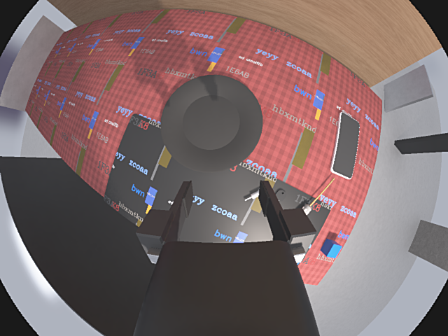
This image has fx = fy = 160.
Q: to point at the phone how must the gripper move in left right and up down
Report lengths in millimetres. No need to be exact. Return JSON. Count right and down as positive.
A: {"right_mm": 265, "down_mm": -14}
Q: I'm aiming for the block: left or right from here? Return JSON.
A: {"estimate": "right"}
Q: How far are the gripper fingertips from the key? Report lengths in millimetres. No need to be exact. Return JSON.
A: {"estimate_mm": 173}
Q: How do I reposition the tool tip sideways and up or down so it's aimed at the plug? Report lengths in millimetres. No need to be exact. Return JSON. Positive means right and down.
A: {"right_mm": 50, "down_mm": 78}
